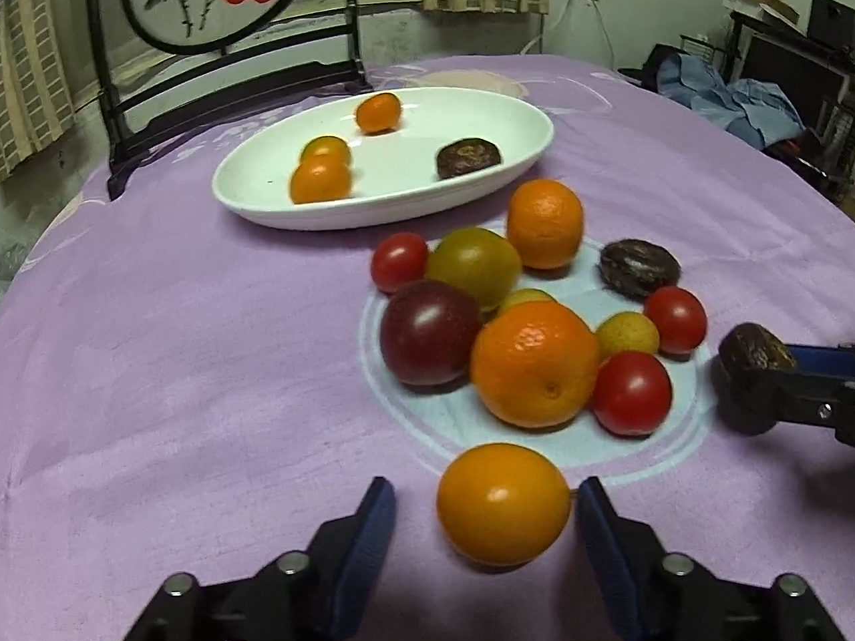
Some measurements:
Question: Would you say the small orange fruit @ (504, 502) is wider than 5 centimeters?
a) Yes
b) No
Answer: b

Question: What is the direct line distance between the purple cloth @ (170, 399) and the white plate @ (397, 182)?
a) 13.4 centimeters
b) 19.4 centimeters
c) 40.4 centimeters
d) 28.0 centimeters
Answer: b

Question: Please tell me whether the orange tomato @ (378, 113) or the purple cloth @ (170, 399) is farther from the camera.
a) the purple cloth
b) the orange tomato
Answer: b

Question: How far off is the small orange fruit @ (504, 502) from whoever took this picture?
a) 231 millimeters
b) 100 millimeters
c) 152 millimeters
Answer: b

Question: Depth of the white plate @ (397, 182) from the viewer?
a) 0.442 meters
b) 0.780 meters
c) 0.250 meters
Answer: c

